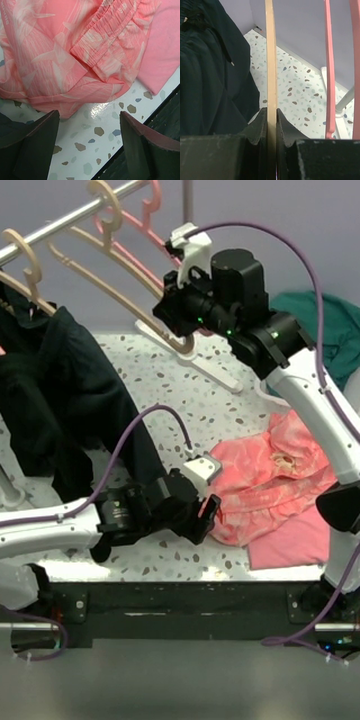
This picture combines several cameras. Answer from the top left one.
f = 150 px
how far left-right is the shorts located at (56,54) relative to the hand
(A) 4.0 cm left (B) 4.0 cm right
(A)
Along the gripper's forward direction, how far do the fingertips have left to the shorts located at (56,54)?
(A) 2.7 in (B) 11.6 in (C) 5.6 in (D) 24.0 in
(A)
